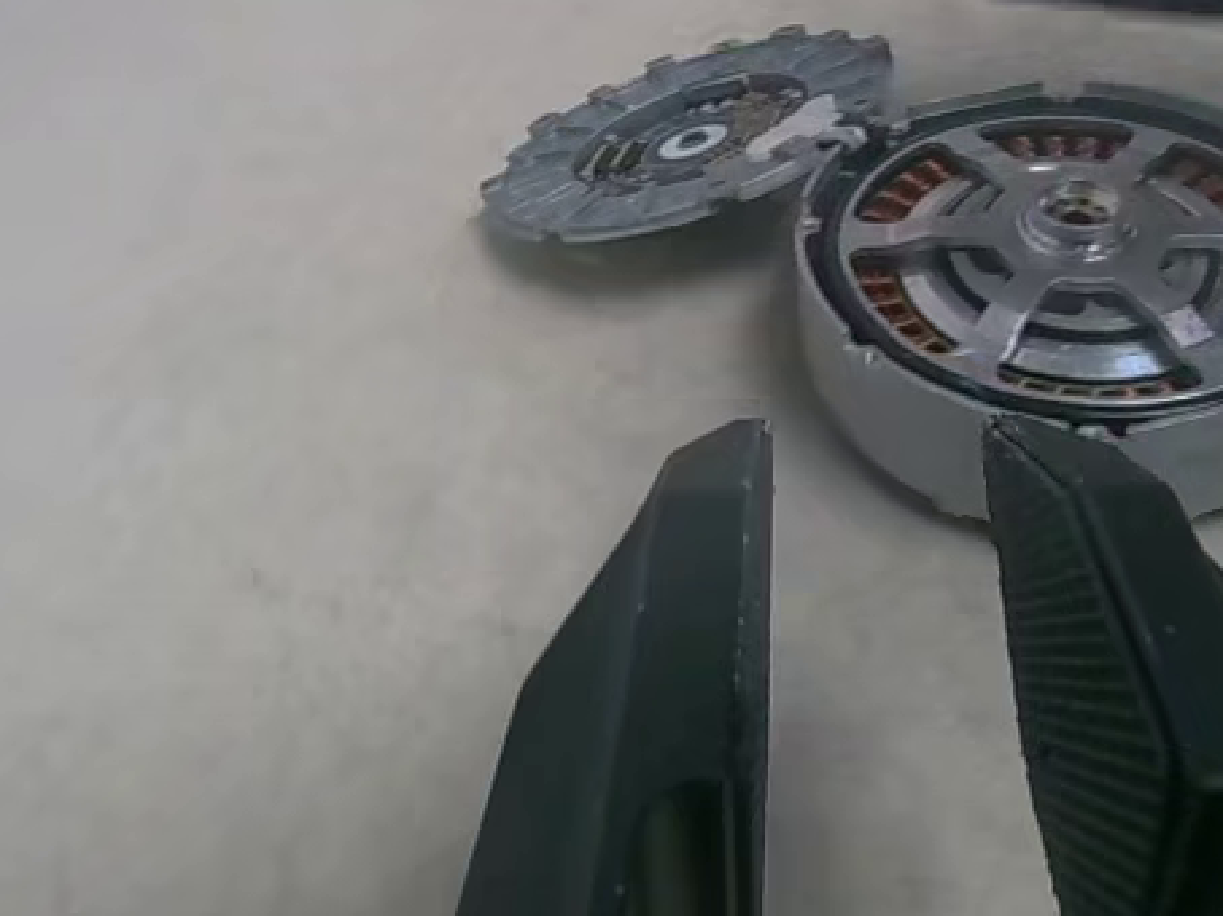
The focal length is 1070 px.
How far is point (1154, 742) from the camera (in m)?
0.061
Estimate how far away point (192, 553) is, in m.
0.168
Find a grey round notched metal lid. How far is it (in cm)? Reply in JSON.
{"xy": [715, 127], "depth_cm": 21.7}
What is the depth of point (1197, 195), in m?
0.174
